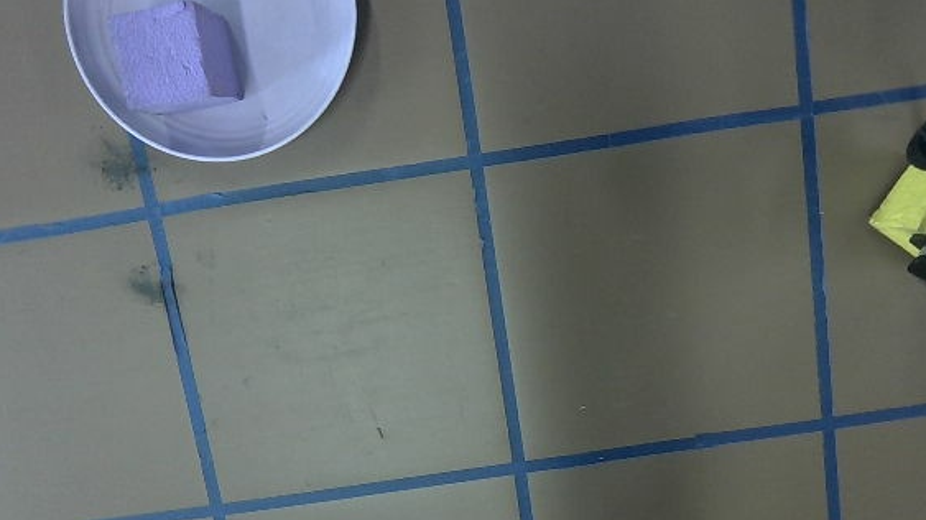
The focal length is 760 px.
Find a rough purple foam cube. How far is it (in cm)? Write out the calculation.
Location: (175, 48)
Edge pixels: (121, 69), (230, 46)
Size in the image = sqrt((230 - 121)**2 + (69 - 46)**2) = 111 px
True size ~ 7.3 cm
Depth = focal length * true size / size in the image = 760 * 7.3 / 111 = 50.0 cm
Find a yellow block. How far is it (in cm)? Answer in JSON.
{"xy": [923, 203], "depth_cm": 54.6}
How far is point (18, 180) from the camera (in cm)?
55.8
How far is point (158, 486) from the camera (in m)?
0.597
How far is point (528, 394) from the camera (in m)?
0.584
